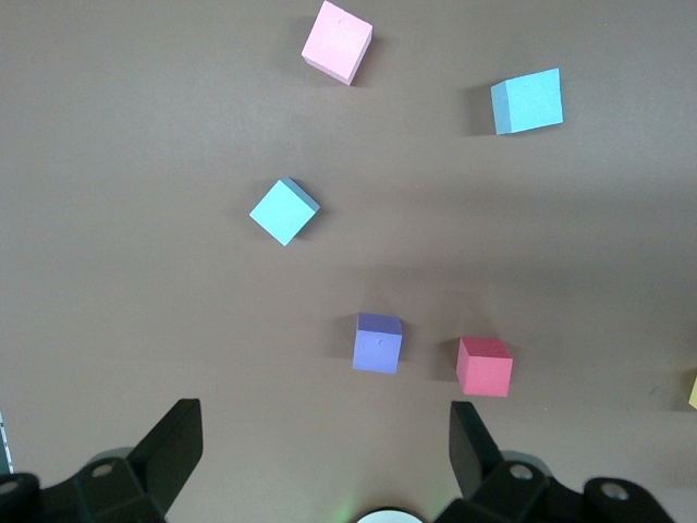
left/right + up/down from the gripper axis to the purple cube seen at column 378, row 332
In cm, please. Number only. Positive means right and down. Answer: 4.5, 6.3
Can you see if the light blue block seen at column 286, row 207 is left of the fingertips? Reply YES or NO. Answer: YES
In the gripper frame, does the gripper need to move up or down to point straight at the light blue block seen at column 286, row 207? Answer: up
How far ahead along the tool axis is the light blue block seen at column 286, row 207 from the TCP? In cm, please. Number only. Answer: 37.2
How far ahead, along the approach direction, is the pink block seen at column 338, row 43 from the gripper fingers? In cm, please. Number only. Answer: 33.6
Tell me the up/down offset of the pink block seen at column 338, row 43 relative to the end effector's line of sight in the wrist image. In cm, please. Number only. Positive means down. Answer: -28.6
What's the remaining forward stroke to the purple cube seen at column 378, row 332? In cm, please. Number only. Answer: 40.1
